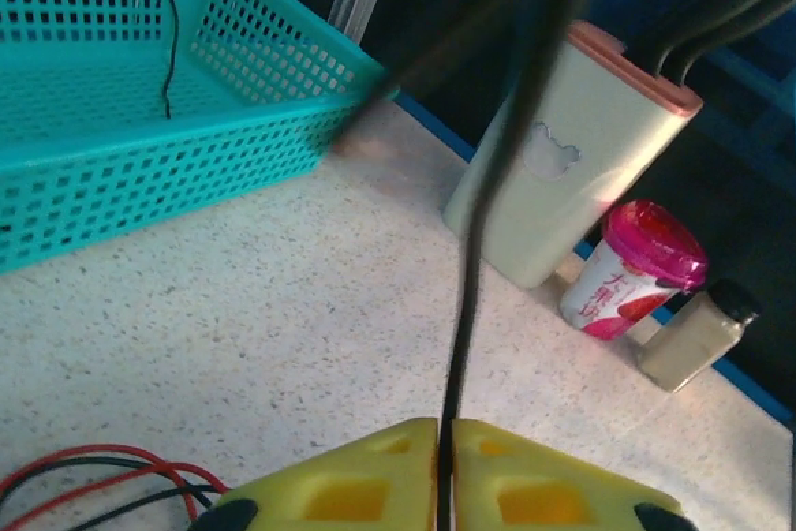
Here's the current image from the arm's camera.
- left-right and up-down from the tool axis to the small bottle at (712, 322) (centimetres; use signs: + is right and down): +22.0, +17.7
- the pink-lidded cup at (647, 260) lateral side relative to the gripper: right
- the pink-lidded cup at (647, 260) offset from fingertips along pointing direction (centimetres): 30.8
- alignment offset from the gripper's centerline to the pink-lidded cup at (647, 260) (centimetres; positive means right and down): +16.0, +12.3
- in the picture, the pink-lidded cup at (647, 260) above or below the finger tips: above
